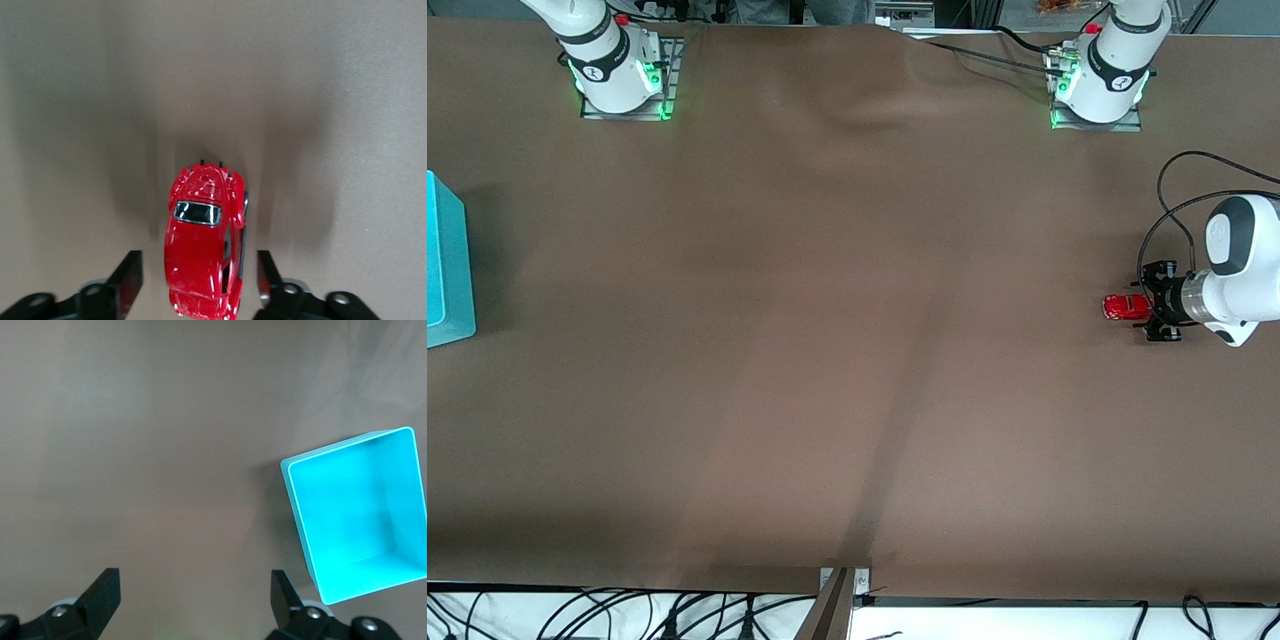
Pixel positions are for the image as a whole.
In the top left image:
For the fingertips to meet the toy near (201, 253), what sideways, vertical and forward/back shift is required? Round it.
0 cm to the right, 2 cm up and 3 cm back in the hand's frame.
